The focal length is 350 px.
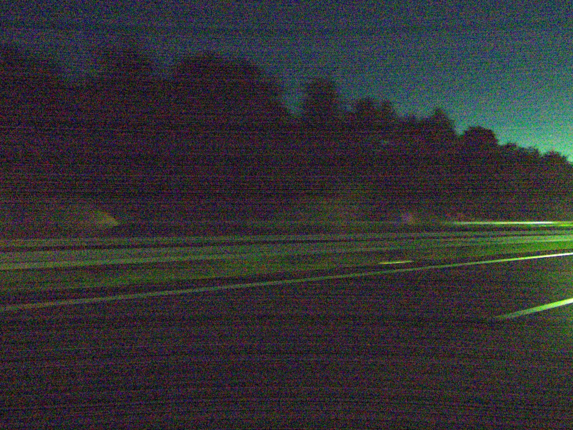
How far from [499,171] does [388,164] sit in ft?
104

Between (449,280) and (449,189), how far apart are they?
51545mm

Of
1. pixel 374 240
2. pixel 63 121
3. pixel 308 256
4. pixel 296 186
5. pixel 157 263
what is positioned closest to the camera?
pixel 157 263

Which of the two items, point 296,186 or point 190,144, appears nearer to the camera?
point 190,144

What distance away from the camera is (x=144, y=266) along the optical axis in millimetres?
8234

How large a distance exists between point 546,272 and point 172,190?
28.0 meters

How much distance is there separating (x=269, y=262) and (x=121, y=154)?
2461 centimetres

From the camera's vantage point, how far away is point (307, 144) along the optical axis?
40.4m

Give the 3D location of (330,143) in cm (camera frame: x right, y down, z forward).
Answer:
(531, -828, 4244)

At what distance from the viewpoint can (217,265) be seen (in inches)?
344

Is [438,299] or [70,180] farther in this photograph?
[70,180]

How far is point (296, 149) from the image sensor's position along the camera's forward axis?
41810mm

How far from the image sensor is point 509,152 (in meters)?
68.5

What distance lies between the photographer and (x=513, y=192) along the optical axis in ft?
212

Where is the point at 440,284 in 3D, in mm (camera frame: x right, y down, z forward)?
(3423, 1490, 7815)

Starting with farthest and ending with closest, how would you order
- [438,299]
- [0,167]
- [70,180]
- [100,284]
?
[70,180]
[0,167]
[100,284]
[438,299]

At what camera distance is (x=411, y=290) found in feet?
23.7

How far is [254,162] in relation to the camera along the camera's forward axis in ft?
127

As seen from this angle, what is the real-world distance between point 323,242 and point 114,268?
19.3 ft

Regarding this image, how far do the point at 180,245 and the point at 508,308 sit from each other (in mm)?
7645

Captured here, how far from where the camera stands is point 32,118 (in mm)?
30268

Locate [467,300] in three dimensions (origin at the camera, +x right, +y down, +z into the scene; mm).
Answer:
(3338, 1507, 6493)

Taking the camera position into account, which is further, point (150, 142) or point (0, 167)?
point (150, 142)
